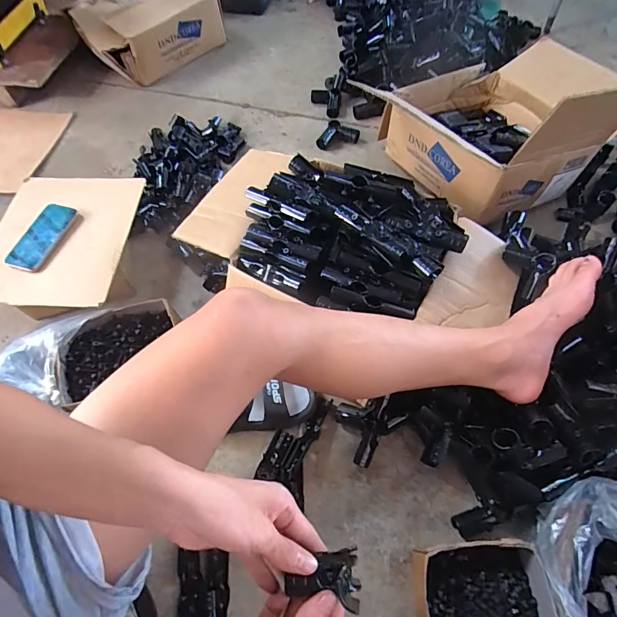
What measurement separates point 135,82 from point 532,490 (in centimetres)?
136.6

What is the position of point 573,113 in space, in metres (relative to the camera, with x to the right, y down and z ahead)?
(0.416, -0.307, 0.627)

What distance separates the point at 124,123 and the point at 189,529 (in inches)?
43.15

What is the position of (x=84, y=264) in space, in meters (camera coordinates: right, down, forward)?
(-0.407, -0.080, 0.731)

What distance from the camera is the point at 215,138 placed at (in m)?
0.997

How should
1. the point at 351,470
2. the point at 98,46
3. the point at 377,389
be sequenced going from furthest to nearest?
1. the point at 98,46
2. the point at 351,470
3. the point at 377,389

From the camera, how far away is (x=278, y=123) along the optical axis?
105.6 cm

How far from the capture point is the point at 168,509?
315 mm

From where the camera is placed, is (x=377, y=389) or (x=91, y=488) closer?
(x=91, y=488)

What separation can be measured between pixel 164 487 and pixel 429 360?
1.173ft

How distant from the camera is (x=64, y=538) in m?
0.393

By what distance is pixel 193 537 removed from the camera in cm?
31.6

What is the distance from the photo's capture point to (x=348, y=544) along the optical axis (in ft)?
1.942

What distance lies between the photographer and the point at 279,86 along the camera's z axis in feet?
3.818

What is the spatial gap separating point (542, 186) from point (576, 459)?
52.5 cm

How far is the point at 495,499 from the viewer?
58.0 cm

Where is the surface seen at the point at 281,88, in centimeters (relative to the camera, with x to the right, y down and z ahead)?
(-7.9, -63.6, 115.5)

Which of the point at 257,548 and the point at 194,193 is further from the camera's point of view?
the point at 194,193

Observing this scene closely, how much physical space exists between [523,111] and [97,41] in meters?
1.164

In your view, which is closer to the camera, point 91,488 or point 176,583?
point 91,488

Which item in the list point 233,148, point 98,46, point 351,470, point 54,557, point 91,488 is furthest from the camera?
point 98,46

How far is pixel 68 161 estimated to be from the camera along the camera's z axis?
1.073 m

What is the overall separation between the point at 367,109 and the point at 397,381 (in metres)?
0.790
